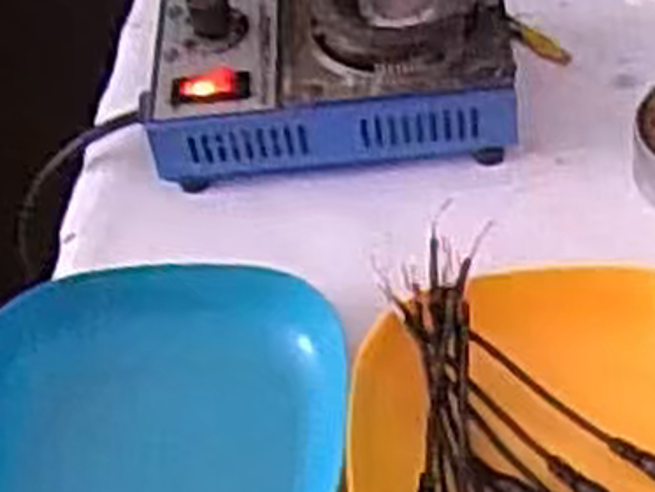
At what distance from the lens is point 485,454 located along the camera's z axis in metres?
0.468

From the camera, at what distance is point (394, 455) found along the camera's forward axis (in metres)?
0.463

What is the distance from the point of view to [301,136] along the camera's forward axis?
57.2 cm

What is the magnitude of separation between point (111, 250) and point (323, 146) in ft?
0.313

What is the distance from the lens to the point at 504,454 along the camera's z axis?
1.536 ft

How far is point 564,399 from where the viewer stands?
0.478 meters

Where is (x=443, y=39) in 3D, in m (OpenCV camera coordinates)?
(0.047, -0.084, 0.567)

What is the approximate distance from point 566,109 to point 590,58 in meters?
0.035

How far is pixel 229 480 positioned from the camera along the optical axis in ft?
1.589

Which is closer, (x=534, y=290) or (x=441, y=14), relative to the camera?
(x=534, y=290)

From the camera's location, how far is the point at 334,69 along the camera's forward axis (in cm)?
56.6

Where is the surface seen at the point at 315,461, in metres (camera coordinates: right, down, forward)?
(-0.004, 0.074, 0.486)

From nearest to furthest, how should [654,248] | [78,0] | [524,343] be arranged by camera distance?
[524,343] → [654,248] → [78,0]

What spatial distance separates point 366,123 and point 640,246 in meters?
0.121

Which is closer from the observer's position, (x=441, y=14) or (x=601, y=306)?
(x=601, y=306)

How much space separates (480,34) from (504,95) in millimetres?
29

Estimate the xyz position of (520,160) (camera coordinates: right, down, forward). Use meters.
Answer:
(0.081, -0.036, 0.585)

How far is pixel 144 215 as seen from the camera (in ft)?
1.907

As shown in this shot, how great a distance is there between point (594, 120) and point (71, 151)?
23.0 cm

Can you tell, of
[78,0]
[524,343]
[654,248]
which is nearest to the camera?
[524,343]

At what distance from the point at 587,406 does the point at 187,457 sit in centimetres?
13.9

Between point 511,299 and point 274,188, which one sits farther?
point 274,188

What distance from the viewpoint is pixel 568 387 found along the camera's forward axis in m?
0.481
